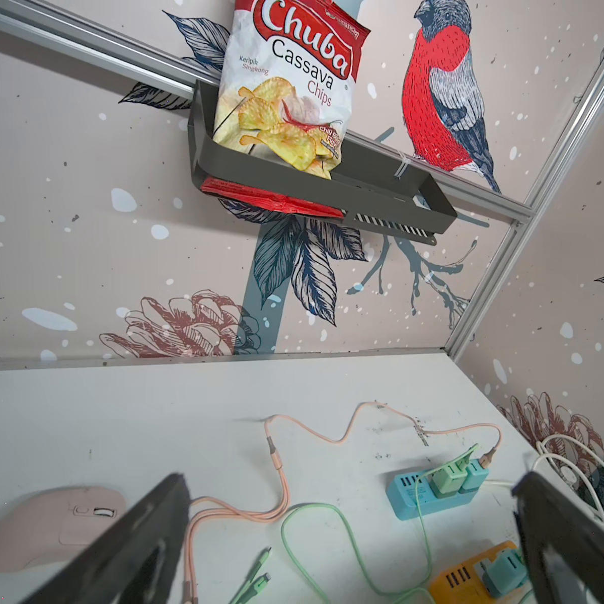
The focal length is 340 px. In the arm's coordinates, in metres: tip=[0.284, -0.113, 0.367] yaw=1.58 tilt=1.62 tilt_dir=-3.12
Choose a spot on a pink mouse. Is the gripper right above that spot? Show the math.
Pink mouse: pixel (46, 527)
Spot straight below the gripper: below the picture
Gap right in the picture ≈ -0.189 m
Gap up in the picture ≈ 0.143 m
Picture right, in the arm's axes = (cos(yaw), sin(yaw)) = (cos(1.58), sin(1.58)) = (-0.009, 1.000)
Picture up, in the arm's axes = (-sin(yaw), cos(yaw)) = (-1.000, -0.009)
Move = gap right * picture right + gap up * picture up = -0.189 * (-0.009, 1.000) + 0.143 * (-1.000, -0.009) = (-0.141, -0.190) m
New position = tip + move = (0.284, -0.113) + (-0.141, -0.190) = (0.143, -0.303) m
Length of the move = sqrt((-0.141)^2 + (-0.190)^2) = 0.237 m
Lined up (within 0.02 m)? 0.237 >= 0.02, so no
